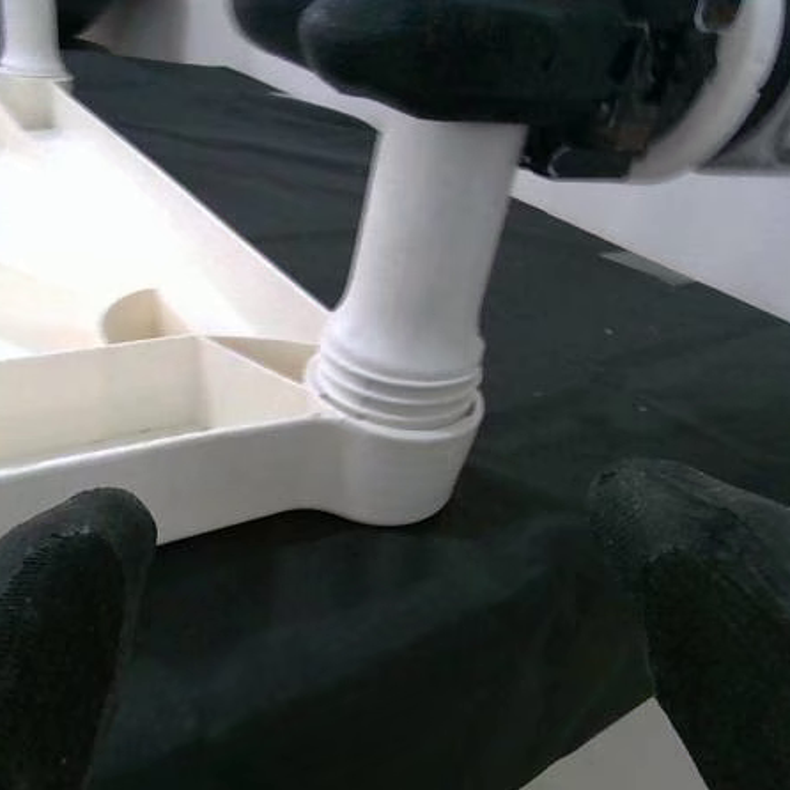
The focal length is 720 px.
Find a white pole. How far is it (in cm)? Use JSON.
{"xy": [27, 43], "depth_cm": 49.2}
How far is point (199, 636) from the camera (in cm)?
17.9
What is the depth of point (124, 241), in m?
0.354
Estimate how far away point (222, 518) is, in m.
0.207
